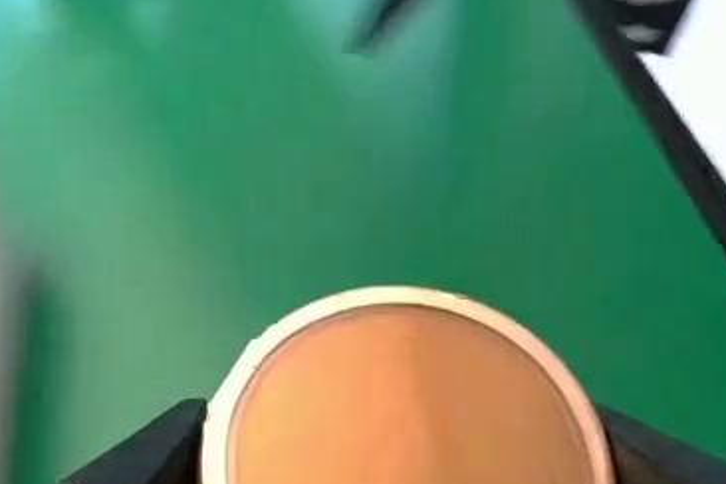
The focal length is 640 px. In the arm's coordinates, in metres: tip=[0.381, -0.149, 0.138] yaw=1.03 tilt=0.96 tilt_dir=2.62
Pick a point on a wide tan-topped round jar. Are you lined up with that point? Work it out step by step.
Wide tan-topped round jar: pixel (409, 477)
Going straight down, the gripper lands at: (374, 434)
Gap right in the picture ≈ 0.003 m
Gap up in the picture ≈ -0.015 m
Picture right, in the arm's axes = (cos(yaw), sin(yaw)) = (cos(1.03), sin(1.03)) = (0.515, 0.857)
Picture up, in the arm's axes = (-sin(yaw), cos(yaw)) = (-0.857, 0.515)
Move = gap right × picture right + gap up × picture up = 0.003 × (0.515, 0.857) + (-0.015) × (-0.857, 0.515) = (0.014, -0.005) m
New position = tip + move = (0.381, -0.149) + (0.014, -0.005) = (0.395, -0.154) m
Distance to move = √(0.014² + (-0.005)²) = 0.015 m
Lined up (within 0.02 m)? 0.015 < 0.02, so yes
